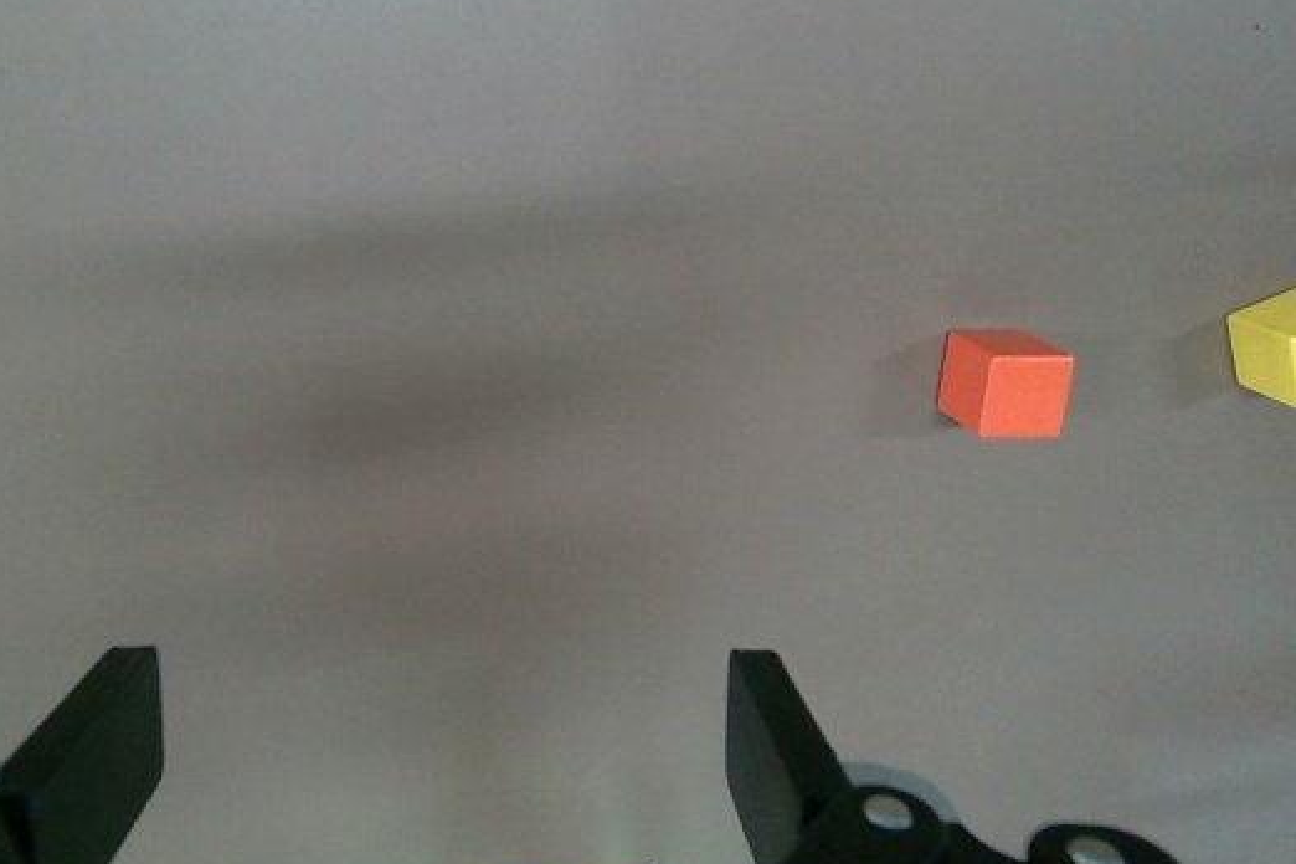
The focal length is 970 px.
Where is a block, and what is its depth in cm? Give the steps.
Position in the image: (1006, 381)
Edges: (997, 436), (1013, 330)
Apparent span = √((1013 - 997)² + (436 - 330)²) = 107 px
Real span ≈ 6.4 cm
Depth = focal length · real span / apparent span = 970 · 6.4 / 107 = 58.0 cm
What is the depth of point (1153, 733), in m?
0.671
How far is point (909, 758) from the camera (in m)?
0.656
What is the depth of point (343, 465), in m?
0.556
